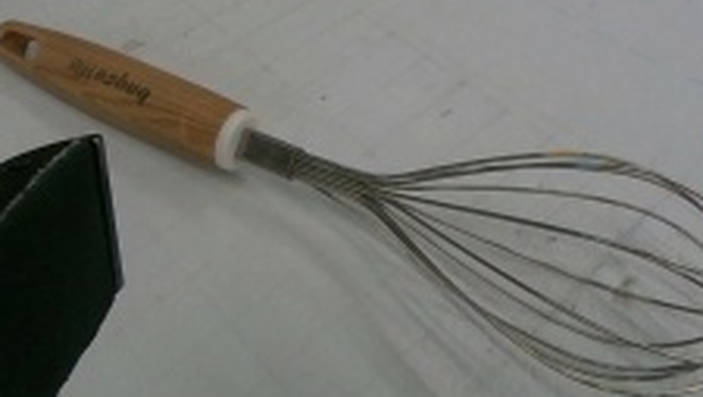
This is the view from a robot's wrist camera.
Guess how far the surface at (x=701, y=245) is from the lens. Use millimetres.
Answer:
Depth: 202 mm.
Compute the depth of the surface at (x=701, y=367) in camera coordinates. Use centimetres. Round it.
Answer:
I'd estimate 18 cm.
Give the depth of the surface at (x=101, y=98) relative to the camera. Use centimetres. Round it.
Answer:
It's about 23 cm away.
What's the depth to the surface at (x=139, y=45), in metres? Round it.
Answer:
It's 0.27 m away.
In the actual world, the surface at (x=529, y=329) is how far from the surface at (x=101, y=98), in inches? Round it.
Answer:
Around 6 in.
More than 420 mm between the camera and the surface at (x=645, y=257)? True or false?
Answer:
False.
